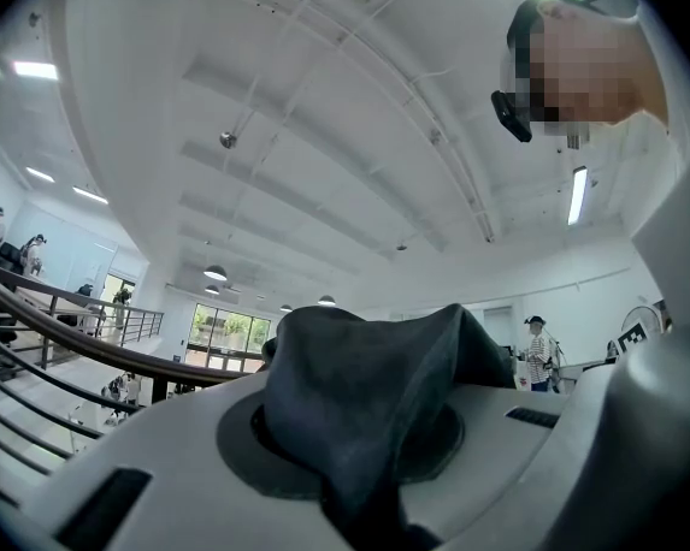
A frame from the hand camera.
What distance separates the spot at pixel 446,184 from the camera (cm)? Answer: 256.9 centimetres
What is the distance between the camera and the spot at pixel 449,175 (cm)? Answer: 213.1 centimetres
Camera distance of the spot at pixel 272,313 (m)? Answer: 6.867 metres
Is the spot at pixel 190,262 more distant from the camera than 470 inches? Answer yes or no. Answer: no
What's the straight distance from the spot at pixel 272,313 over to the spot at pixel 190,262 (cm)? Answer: 367.1 centimetres
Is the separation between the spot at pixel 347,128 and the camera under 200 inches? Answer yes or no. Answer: yes
